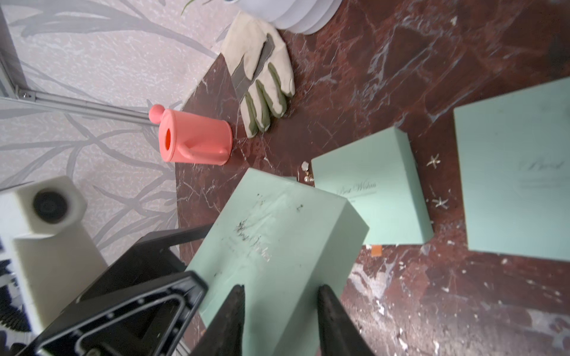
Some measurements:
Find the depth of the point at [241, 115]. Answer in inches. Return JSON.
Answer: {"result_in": 16.1}
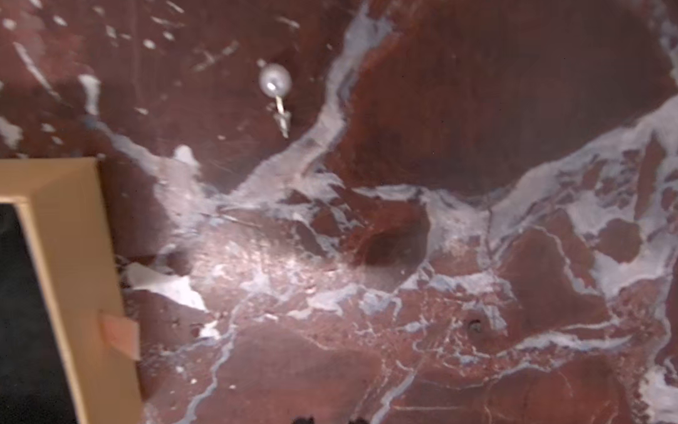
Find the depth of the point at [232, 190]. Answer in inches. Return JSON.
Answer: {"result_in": 4.9}
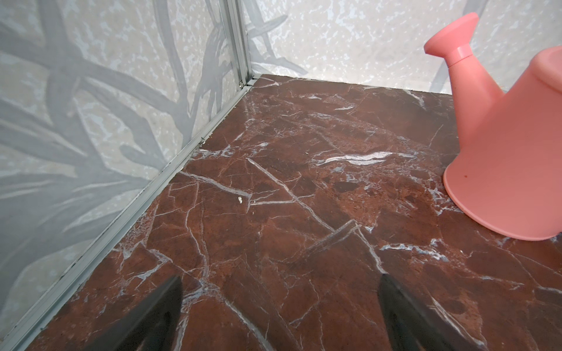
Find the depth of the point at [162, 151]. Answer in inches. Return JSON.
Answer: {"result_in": 12.6}
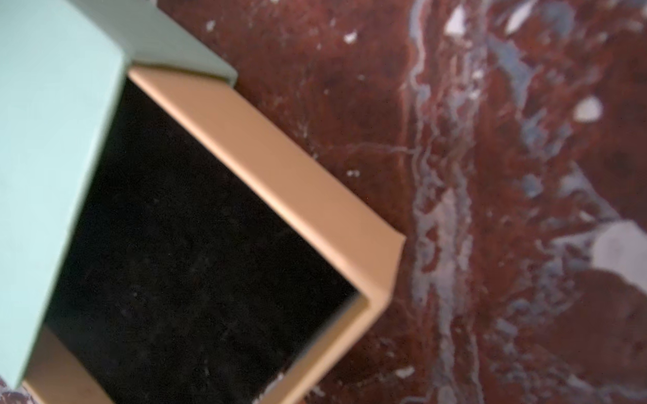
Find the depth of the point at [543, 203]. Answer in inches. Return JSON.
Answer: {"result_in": 2.9}
